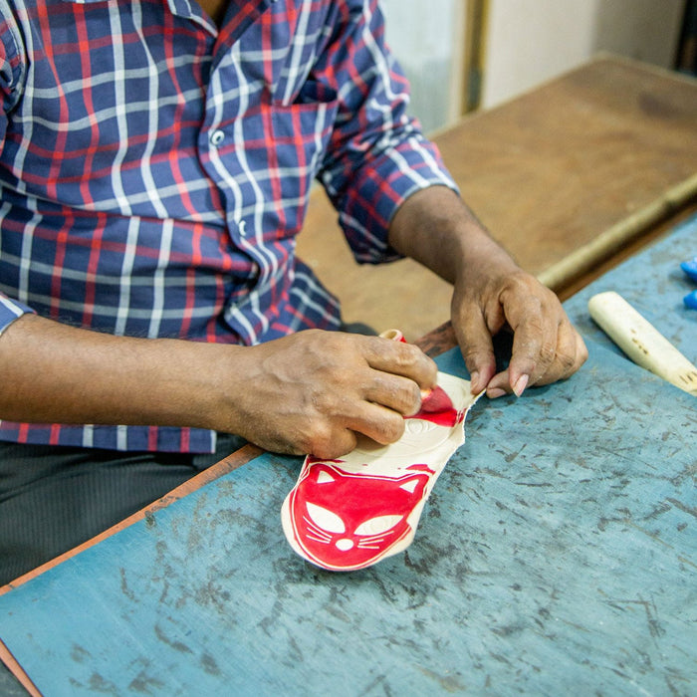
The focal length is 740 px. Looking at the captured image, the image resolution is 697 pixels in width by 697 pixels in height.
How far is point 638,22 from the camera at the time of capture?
331 centimetres

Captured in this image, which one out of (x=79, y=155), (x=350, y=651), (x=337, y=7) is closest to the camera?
(x=350, y=651)

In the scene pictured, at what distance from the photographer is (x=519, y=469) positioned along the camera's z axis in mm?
771

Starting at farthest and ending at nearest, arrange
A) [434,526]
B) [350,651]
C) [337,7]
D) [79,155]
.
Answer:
1. [337,7]
2. [79,155]
3. [434,526]
4. [350,651]

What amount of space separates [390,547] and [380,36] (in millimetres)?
781

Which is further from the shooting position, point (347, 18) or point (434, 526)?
point (347, 18)

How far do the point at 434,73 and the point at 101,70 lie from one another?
84.1 inches

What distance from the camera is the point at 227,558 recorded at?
2.24 ft

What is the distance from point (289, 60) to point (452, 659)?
2.55 feet

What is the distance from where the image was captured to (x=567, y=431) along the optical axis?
82 cm

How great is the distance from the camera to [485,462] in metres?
0.78

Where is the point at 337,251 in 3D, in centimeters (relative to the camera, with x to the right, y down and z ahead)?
(-3, -22, 170)

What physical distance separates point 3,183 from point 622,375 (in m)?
0.78

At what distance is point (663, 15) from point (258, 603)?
3.69 m

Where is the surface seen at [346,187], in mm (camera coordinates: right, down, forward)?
(-4, -267, 1222)

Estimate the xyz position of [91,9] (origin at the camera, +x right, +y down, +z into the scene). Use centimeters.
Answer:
(-29, -38, 83)

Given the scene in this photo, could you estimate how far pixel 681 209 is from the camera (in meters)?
1.57

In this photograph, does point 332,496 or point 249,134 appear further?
point 249,134

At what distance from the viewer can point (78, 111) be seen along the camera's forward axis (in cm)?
85

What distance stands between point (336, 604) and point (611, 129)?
5.09ft

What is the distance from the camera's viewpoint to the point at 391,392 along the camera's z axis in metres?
0.78

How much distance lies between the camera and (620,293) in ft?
3.37

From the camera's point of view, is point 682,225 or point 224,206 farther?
point 682,225
